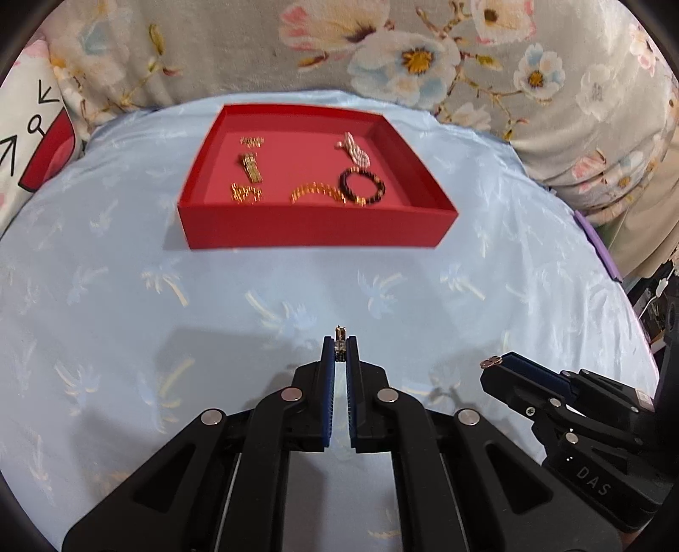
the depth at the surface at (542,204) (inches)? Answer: The surface at (542,204) sits about 18.5 in away.
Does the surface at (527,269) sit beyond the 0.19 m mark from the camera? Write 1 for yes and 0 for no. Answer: 1
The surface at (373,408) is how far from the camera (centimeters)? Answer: 7.5 cm from the camera.
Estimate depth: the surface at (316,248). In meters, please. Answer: 0.223 m from the camera.
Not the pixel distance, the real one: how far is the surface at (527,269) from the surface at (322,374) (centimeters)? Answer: Close to 32.5 cm.
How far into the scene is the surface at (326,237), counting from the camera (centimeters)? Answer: The surface at (326,237) sits about 21.6 cm away.
